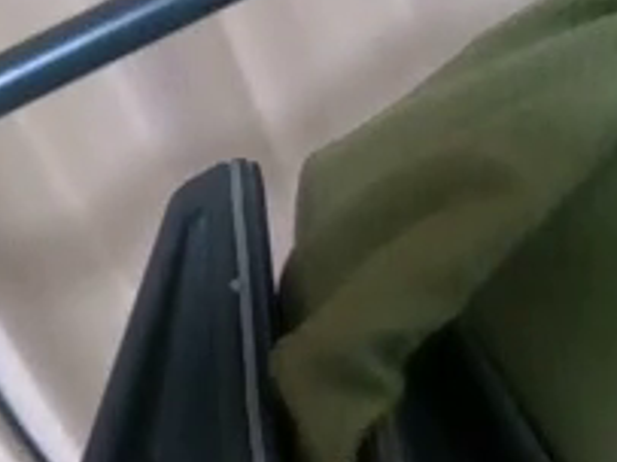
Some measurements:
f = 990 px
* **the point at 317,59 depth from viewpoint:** 69 centimetres
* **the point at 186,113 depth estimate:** 66 centimetres
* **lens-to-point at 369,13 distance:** 67 centimetres
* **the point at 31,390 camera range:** 70 centimetres
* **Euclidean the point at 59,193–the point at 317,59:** 20 centimetres
